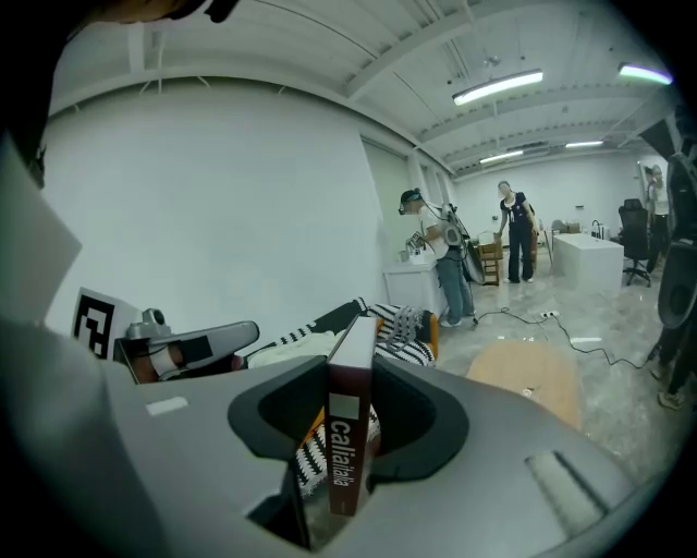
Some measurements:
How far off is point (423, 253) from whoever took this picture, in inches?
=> Depth: 63.7 inches.
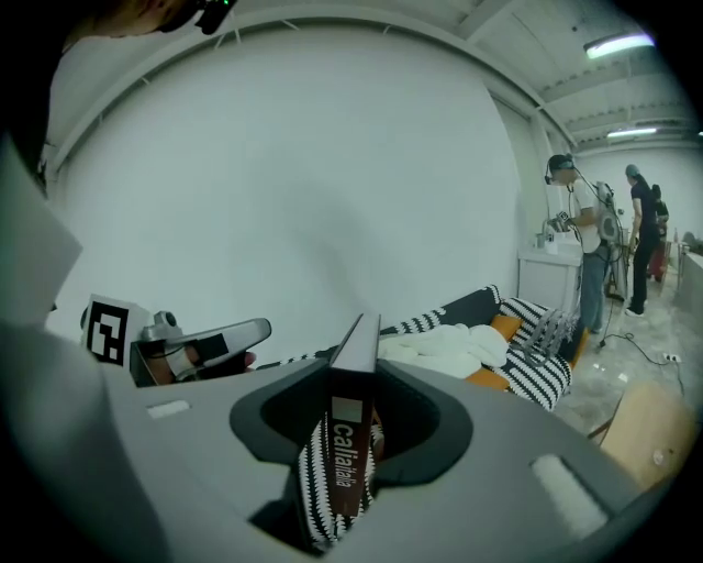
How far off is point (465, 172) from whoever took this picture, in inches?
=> Depth: 31.7 inches.
